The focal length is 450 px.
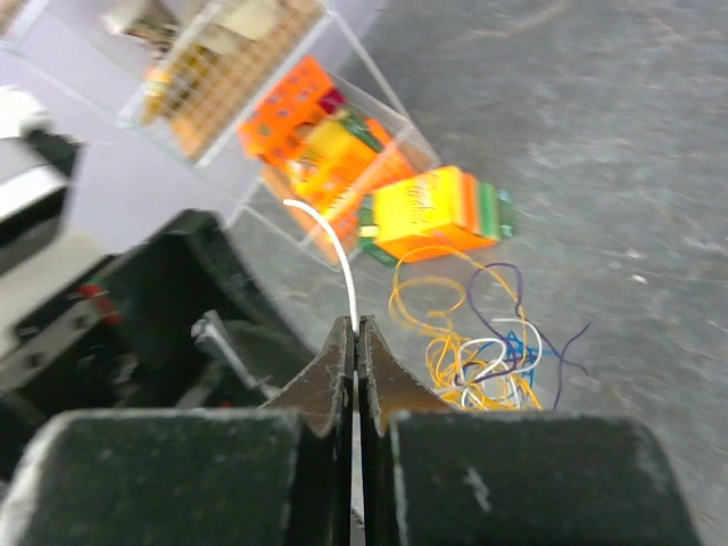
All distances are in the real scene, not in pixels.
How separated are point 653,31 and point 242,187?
642 mm

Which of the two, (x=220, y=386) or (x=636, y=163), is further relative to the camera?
(x=636, y=163)

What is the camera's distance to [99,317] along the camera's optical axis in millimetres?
178

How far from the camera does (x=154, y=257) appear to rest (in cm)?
19.0

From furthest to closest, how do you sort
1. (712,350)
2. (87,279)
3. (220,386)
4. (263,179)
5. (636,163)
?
(263,179), (636,163), (712,350), (220,386), (87,279)

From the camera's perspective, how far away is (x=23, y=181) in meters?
0.137

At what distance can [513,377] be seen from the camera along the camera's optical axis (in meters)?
0.427

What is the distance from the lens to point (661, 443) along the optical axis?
1.135 ft

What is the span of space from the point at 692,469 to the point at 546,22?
52.7 centimetres

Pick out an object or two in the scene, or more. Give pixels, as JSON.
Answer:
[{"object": "white cable", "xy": [332, 236]}]

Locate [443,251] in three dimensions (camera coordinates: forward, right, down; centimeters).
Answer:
(51.3, 9.3, -2.5)

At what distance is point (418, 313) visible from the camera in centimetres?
51.3

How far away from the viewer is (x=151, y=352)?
0.193m

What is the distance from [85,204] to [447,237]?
58.0 centimetres

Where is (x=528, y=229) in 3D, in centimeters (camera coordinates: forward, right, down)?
(47.5, 17.8, -4.8)

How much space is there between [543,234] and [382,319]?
0.669 ft

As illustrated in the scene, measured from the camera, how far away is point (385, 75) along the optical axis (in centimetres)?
71.1

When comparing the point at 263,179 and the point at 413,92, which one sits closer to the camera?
the point at 413,92
